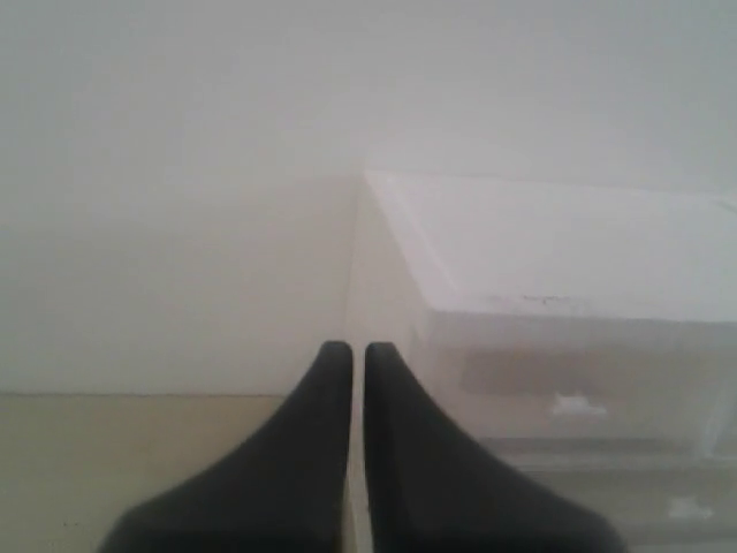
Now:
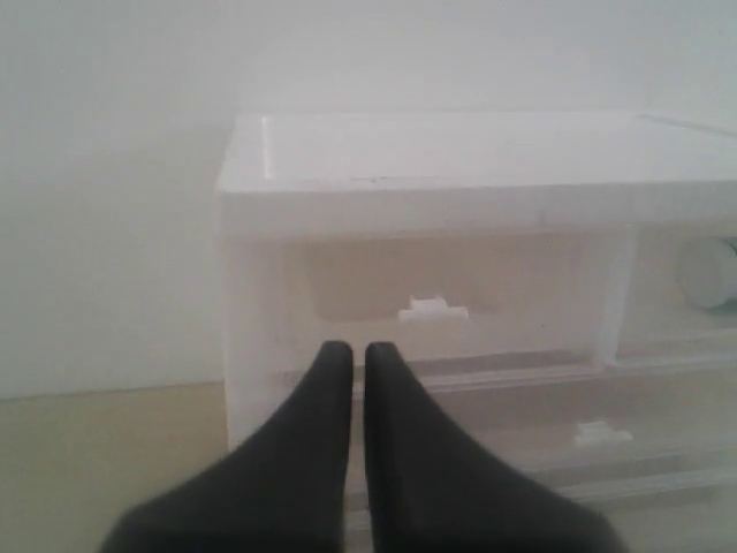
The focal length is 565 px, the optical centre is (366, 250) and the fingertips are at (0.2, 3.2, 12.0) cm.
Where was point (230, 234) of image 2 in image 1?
[435, 341]
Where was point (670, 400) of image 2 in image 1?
out of view
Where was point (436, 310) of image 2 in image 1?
[581, 408]
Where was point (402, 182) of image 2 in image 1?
[569, 307]
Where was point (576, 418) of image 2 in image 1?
[673, 495]
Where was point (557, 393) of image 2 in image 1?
[661, 475]
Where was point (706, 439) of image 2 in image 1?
out of view
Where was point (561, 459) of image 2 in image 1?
[654, 525]
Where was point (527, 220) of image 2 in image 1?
[667, 347]
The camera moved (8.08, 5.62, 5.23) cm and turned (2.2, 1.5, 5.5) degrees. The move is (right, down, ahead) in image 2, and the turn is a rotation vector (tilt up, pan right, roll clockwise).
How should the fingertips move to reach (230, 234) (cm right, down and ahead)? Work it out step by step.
In image 1: (435, 341)
Lens distortion: small
Without the rotation = (435, 341) rotated by (-2.2, -1.5, -5.5) degrees = (430, 357)
Parallax in x = 430 - 230 = 200 px
Pixels from centre = 430 - 366 = 64 px
Depth = (focal length * move right - pixels from centre * move ahead) / parallax = (565 * 8.08 - 64 * 5.23) / 200 = (4565.2 - 334.72) / 200 = 4230.48 / 200 = 21.2 cm
Right of the camera = (x - centre x) * depth / focal length = (230 - 366) * 21.2 / 565 = -5.1 cm
Down from the camera = (y - centre y) * depth / focal length = (234 - 250) * 21.2 / 565 = -0.6 cm
Offset = (right, down, depth) - fingertips = (-5.1, -0.6, 21.2) - (0.2, 3.2, 12.0) = (-5.3, -3.8, 9.2) cm
Between the fingers? no
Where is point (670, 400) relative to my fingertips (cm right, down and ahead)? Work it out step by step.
In image 1: out of view, so can't triangulate
Depth by eye ≈ 29.3 cm
Right of the camera ≈ 15.6 cm
Down from the camera ≈ 7.6 cm
Offset = (right, down, depth) - fingertips = (15.6, 7.6, 29.3) - (0.2, 3.2, 12.0) = (15.4, 4.4, 17.3) cm
Between the fingers? no
